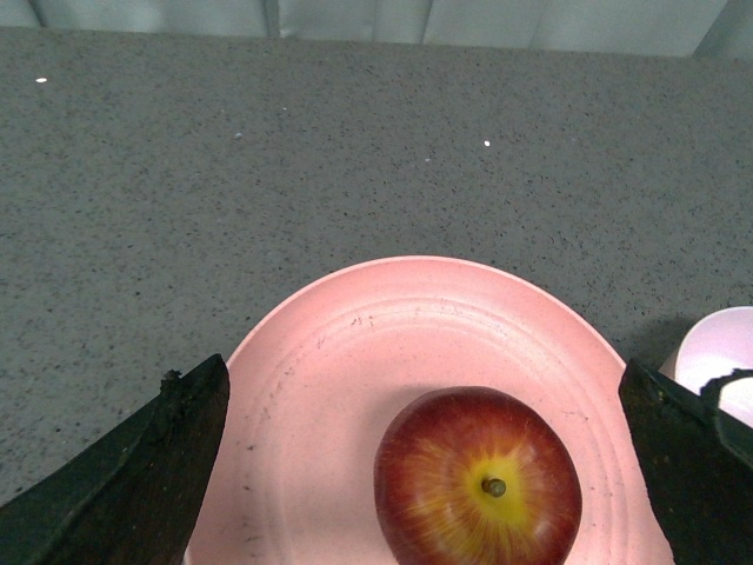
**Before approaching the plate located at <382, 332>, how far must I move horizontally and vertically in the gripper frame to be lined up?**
6mm to the left and 85mm down

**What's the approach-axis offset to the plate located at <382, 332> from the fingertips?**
about 136mm

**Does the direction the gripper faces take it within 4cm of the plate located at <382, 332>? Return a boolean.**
false

